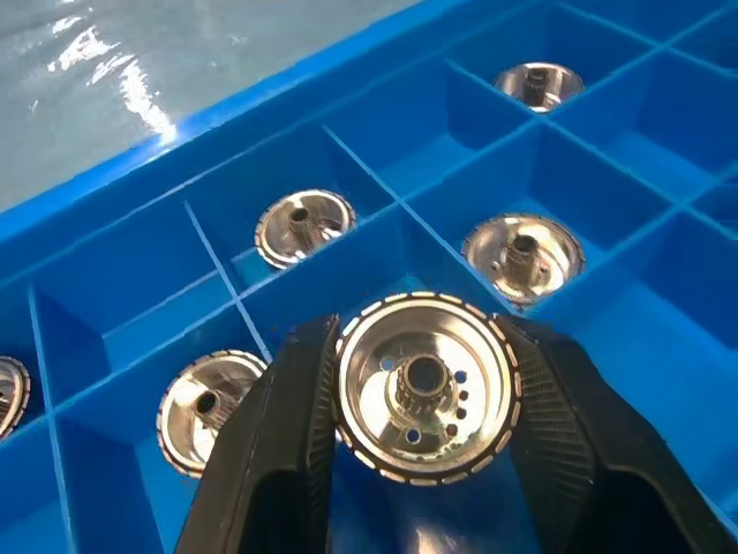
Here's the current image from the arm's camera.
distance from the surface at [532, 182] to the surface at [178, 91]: 23.9 centimeters
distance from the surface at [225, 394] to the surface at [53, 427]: 4.2 centimeters
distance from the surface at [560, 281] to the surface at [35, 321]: 15.5 centimeters
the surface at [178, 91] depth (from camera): 29.7 centimeters
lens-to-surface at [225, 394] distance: 12.4 centimeters
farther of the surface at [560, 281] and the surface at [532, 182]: The surface at [532, 182]
